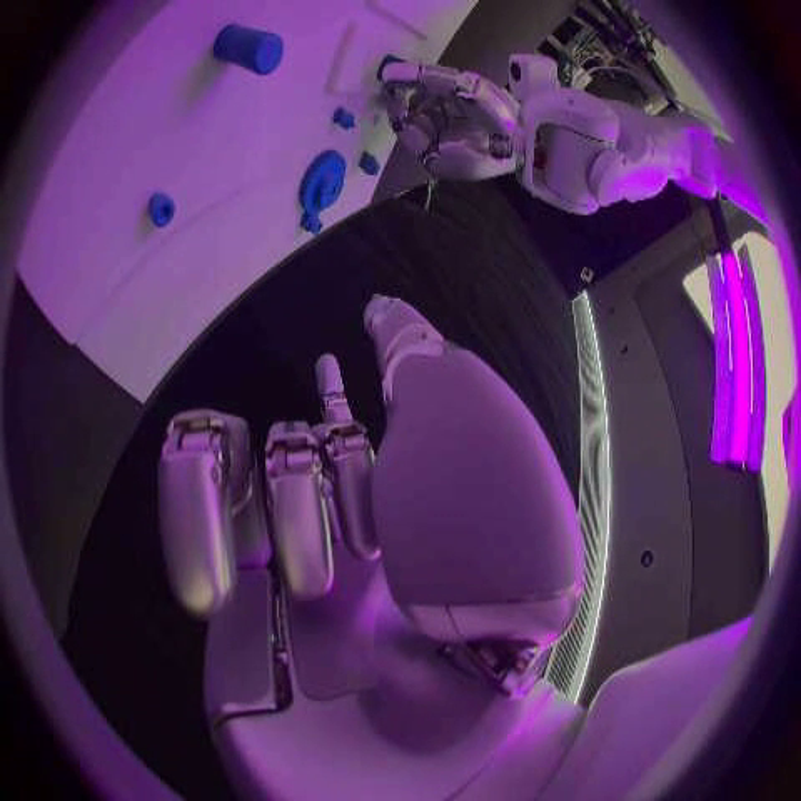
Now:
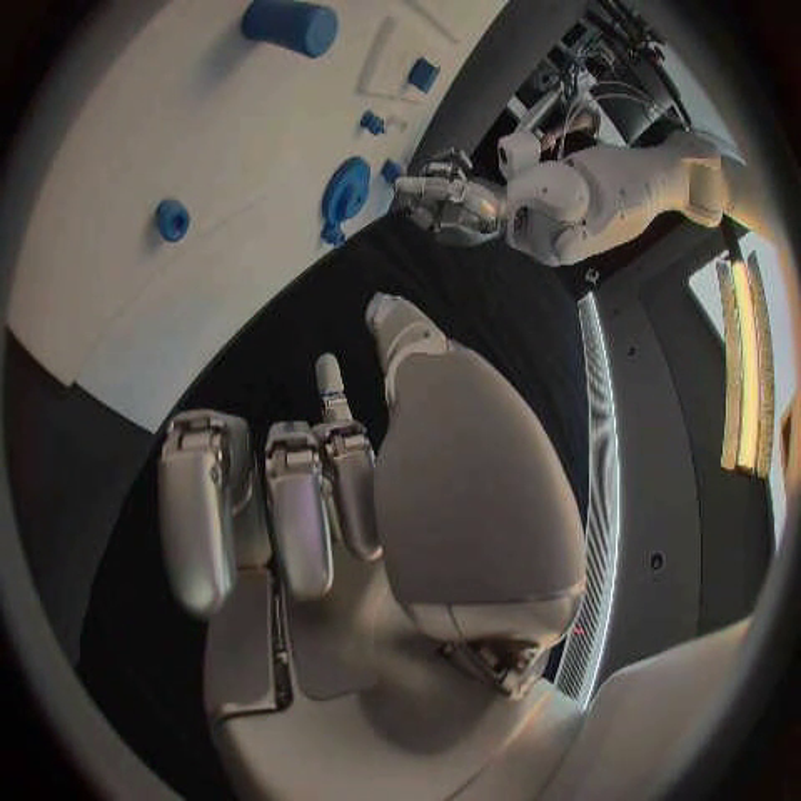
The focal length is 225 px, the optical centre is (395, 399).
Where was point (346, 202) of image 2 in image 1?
[321, 192]
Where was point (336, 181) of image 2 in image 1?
[311, 173]
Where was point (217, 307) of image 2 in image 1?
[202, 286]
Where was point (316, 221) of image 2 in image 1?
[294, 210]
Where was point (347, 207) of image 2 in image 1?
[323, 197]
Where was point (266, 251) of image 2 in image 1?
[247, 236]
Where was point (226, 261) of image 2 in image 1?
[209, 243]
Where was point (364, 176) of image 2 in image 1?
[339, 167]
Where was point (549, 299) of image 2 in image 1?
[544, 298]
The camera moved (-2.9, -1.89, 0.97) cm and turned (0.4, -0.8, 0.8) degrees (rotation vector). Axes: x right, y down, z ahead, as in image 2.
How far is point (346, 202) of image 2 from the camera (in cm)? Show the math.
In image 1: (321, 192)
Lens distortion: too large to triangulate
Estimated depth: about 17.8 cm
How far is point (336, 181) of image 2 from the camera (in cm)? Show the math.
In image 1: (311, 173)
Lens distortion: too large to triangulate
Estimated depth: about 15.8 cm
